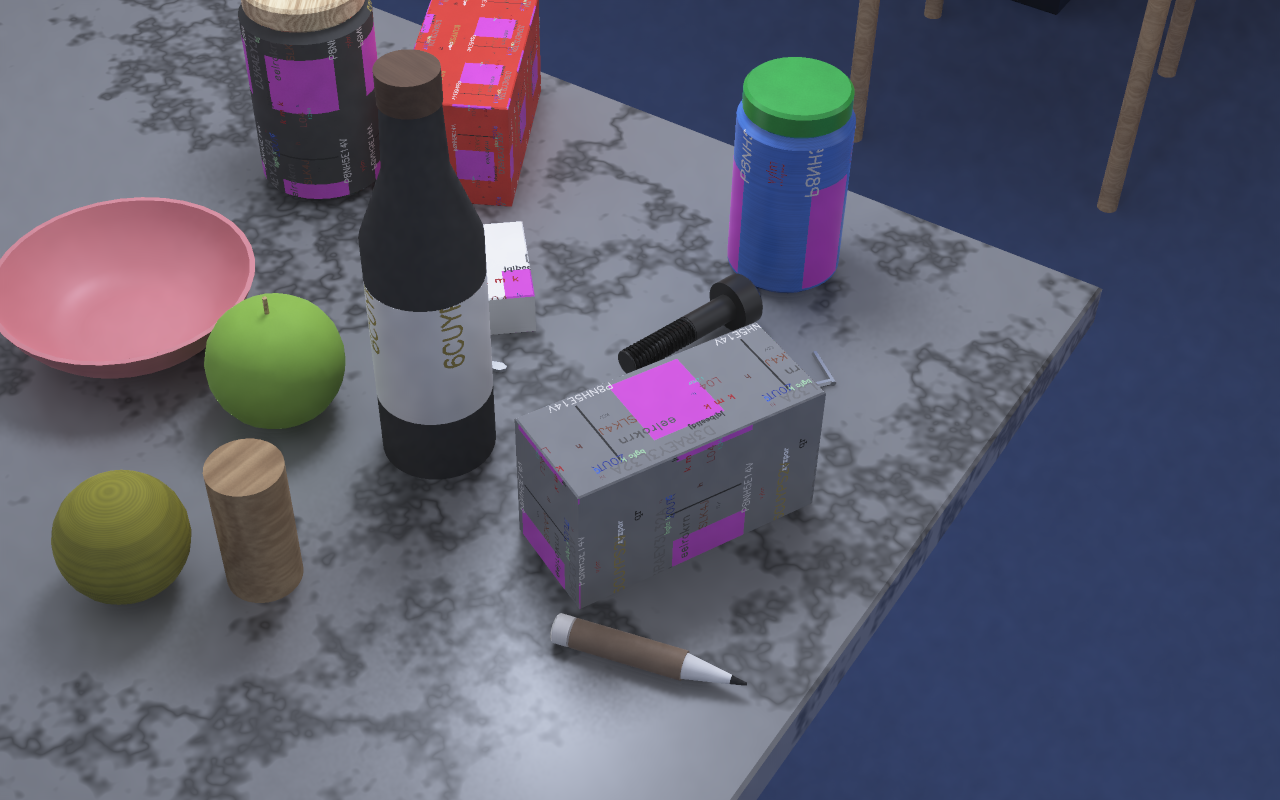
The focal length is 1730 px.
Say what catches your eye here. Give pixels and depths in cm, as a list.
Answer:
- cylinder (254,519): 79.8 cm
- box (486,88): 103.2 cm

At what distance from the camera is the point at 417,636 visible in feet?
2.708

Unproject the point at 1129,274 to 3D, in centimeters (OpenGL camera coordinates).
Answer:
(65.9, 16.9, -233.3)

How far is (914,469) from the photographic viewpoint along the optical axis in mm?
911

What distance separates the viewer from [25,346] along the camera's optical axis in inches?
35.83

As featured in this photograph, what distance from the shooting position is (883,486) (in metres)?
0.902

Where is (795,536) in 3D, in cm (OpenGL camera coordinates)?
(7.9, -6.9, -87.6)

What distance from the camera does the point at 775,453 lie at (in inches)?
33.31

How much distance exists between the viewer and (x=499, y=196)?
3.486 ft

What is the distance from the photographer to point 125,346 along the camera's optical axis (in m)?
0.964

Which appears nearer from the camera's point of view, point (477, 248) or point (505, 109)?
point (477, 248)

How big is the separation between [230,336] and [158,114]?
0.310m

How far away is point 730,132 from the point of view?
2555mm

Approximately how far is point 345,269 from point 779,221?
258 mm

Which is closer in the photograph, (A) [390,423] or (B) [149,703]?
(B) [149,703]

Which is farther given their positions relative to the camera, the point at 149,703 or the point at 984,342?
the point at 984,342

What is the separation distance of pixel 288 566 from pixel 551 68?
1.931 metres

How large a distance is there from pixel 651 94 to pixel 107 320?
1726 millimetres
